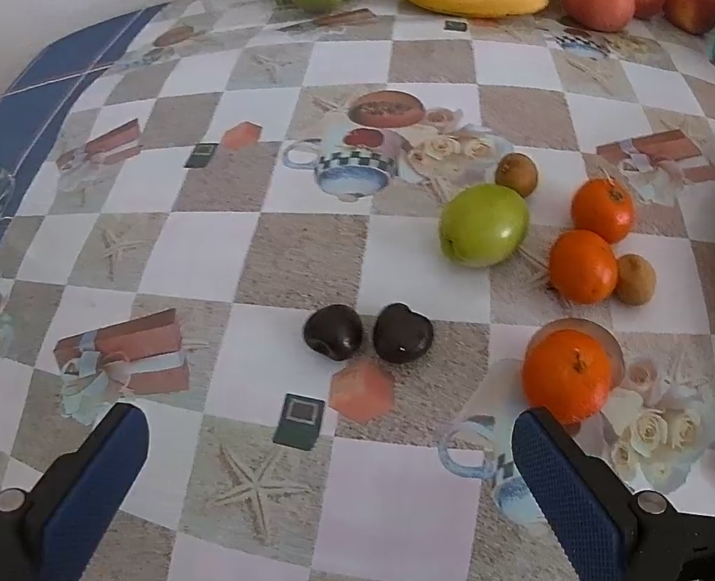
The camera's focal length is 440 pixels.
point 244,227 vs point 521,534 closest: point 521,534
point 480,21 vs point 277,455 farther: point 480,21
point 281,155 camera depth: 27.8 cm
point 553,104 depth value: 27.1 cm
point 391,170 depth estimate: 25.9 cm
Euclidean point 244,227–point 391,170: 9.5 cm
